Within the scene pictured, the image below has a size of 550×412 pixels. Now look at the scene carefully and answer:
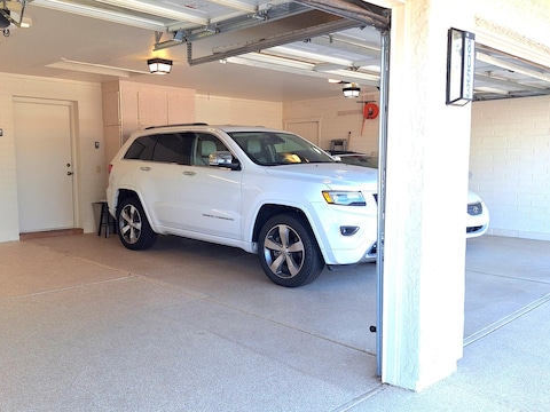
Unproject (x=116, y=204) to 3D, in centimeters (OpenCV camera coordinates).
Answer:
(-239, -3, 729)

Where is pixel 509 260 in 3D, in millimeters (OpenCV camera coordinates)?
(3139, 731, 6721)

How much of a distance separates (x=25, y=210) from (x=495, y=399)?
26.1ft

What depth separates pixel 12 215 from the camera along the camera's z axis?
7.97 m

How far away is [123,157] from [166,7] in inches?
140

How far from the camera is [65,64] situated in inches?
277

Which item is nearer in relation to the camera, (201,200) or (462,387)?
(462,387)

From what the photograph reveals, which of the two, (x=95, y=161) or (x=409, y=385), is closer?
(x=409, y=385)

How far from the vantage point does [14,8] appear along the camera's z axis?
400 centimetres

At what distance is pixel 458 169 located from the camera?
3.10 m

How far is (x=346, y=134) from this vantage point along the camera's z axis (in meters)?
10.8

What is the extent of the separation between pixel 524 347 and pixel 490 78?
4.42 metres

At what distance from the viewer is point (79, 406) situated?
2.74 metres

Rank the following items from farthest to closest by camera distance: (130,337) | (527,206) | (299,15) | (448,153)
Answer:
(527,206) → (299,15) → (130,337) → (448,153)

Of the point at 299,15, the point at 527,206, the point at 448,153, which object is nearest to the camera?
the point at 448,153

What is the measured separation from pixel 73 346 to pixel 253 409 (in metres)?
1.62

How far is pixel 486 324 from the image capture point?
13.8 ft

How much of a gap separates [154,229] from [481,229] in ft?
15.0

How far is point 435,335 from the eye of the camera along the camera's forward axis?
3068mm

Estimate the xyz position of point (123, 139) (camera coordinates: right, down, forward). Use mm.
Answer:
(-2669, -1177, 8525)

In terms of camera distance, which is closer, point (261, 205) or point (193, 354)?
point (193, 354)

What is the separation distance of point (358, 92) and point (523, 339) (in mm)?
6031

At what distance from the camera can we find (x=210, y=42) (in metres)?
5.62
